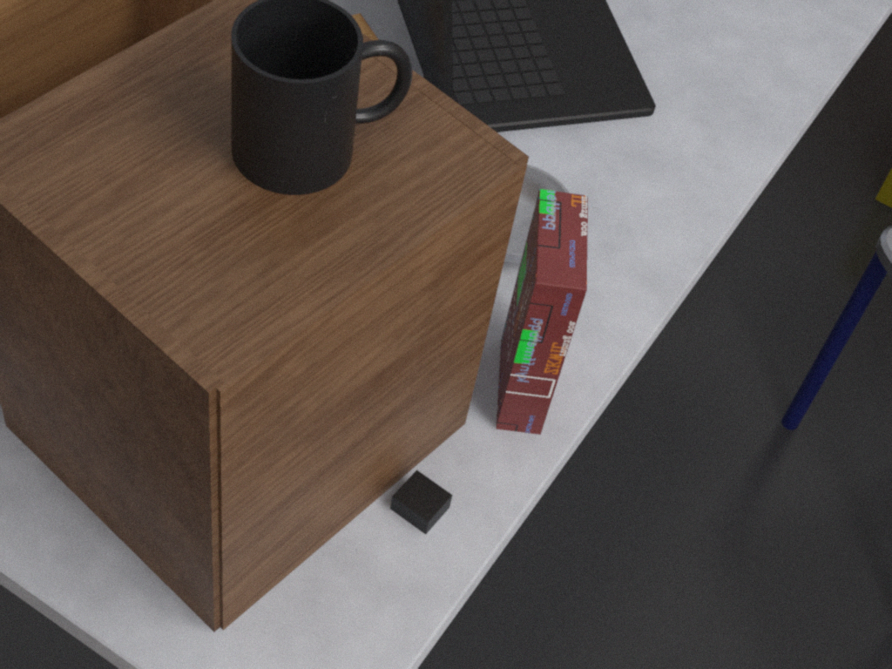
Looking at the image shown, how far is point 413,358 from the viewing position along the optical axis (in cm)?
100.7

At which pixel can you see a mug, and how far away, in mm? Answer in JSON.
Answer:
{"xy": [304, 114], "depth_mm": 846}

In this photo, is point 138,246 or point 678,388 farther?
point 678,388

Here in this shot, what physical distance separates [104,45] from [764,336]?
153.8 cm

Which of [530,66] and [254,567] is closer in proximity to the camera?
[254,567]

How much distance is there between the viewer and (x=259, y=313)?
33.21 inches

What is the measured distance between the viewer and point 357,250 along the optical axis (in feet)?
2.892

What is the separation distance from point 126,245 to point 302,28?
17.4cm

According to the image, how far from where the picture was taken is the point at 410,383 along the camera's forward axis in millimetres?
1034

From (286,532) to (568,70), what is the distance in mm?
636

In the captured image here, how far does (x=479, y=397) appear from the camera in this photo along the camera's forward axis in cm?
121.2

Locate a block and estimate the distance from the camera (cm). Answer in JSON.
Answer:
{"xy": [421, 502], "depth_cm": 111.9}

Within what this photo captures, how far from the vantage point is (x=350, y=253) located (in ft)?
2.884

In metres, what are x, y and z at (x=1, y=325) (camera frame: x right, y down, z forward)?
(-0.313, -0.006, 1.003)

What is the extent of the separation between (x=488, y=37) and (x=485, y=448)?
492 millimetres

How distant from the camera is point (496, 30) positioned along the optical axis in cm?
147.4

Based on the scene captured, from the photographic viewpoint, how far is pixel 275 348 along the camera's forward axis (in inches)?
32.68

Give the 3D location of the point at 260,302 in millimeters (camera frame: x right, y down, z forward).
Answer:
(-111, -19, 848)

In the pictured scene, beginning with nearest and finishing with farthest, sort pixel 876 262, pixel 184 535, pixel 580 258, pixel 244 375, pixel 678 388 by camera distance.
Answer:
pixel 244 375, pixel 184 535, pixel 580 258, pixel 876 262, pixel 678 388
